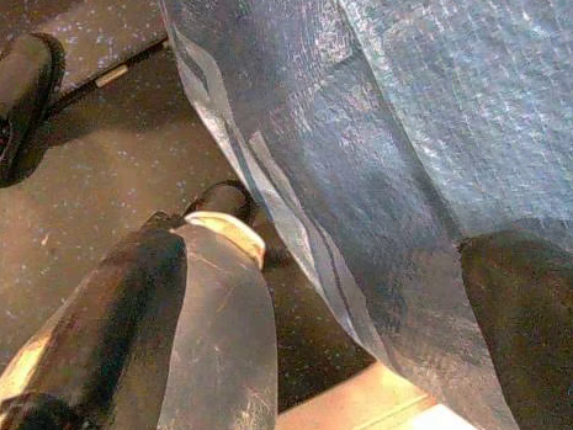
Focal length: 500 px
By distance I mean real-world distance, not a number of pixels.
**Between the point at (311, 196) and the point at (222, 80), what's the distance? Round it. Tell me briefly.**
I'd say 0.09 m.

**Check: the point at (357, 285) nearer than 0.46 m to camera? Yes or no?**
yes

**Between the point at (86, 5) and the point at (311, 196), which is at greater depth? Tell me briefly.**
The point at (86, 5) sits farther back.

